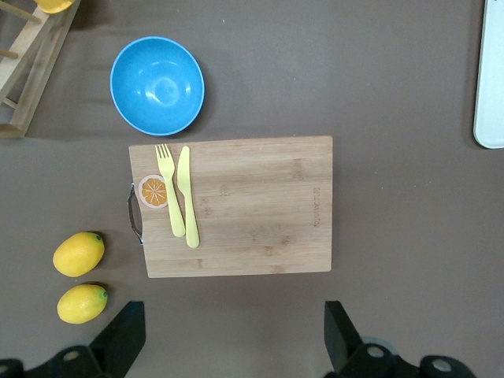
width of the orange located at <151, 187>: 0.045 metres
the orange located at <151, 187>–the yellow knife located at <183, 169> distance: 0.061 metres
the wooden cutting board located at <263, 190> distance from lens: 0.507 metres
